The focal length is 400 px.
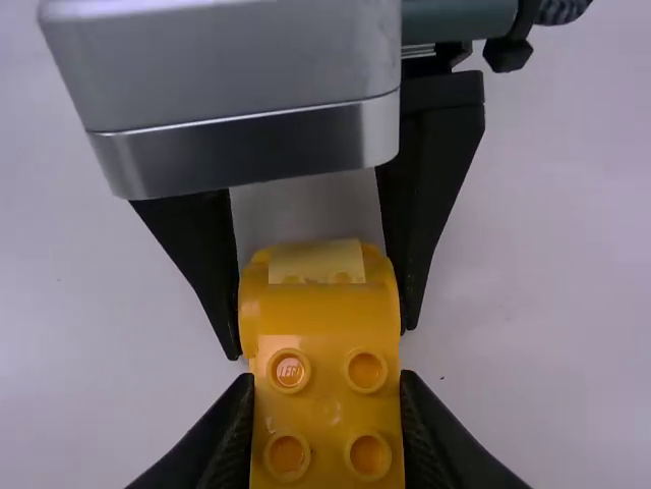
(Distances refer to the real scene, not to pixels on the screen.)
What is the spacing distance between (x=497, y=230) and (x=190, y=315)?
138 millimetres

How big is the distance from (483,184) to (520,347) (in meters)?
0.076

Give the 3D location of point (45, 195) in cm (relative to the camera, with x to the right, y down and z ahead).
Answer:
(-13.5, -2.6, 18.9)

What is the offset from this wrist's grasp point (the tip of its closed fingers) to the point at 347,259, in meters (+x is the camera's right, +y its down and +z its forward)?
(0.005, -0.032, 0.015)

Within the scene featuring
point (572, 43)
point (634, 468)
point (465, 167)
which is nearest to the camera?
point (465, 167)

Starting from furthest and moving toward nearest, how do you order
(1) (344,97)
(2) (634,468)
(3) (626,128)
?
(3) (626,128), (2) (634,468), (1) (344,97)

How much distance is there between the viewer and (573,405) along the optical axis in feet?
0.488

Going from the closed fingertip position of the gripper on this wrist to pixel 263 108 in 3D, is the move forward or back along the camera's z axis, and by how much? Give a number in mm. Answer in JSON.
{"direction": "back", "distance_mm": 29}

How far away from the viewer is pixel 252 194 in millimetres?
187

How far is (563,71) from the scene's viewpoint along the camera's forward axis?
0.217 m

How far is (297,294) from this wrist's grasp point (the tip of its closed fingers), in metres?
0.025

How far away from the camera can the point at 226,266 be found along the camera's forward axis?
0.404 ft

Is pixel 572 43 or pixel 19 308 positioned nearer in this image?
pixel 19 308

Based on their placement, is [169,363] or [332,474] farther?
[169,363]

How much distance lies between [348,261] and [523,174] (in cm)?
12.6

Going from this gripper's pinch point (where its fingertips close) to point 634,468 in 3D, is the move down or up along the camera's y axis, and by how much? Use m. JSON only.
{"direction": "down", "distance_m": 0.043}

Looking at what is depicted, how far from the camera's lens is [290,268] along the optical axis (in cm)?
10.8

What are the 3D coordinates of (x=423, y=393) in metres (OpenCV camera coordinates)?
(0.019, 0.029, 0.079)

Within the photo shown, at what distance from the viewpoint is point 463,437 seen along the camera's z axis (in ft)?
0.208

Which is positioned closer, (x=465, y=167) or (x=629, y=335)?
(x=465, y=167)

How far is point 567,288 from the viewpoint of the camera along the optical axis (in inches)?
6.59

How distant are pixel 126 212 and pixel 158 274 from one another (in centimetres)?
3.7

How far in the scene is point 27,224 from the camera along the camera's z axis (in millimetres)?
183

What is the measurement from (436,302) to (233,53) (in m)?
0.132

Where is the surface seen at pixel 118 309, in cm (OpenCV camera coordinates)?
(-8.7, 2.5, 16.6)

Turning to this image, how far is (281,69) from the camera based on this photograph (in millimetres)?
63

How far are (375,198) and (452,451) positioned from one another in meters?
0.138
